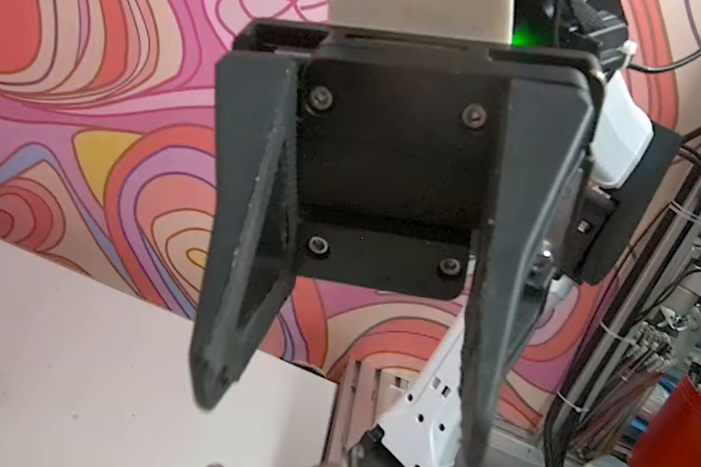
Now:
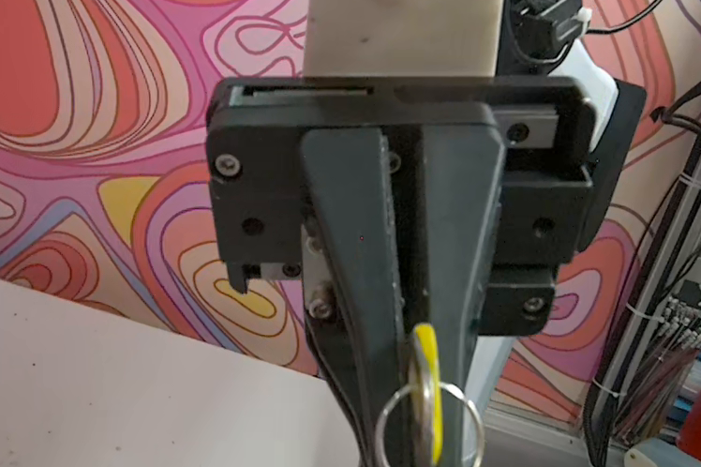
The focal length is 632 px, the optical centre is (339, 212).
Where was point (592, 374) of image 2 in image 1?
[557, 387]
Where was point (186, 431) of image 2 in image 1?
[148, 405]
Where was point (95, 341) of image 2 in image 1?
[57, 299]
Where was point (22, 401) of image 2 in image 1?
out of view
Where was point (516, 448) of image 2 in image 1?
hidden
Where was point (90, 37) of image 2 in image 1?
out of view
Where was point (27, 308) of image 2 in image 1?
out of view
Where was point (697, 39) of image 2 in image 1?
out of view
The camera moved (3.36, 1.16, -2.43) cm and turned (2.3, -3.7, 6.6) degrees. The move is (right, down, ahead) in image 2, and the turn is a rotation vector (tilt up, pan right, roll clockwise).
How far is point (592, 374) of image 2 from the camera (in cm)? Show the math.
Same point in image 1: (557, 387)
Lens distortion: small, but non-square pixels can throw off triangulation
Estimated depth ≈ 84.1 cm
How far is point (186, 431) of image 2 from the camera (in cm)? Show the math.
Same point in image 1: (148, 405)
Lens distortion: small, but non-square pixels can throw off triangulation
Estimated depth ≈ 70.3 cm
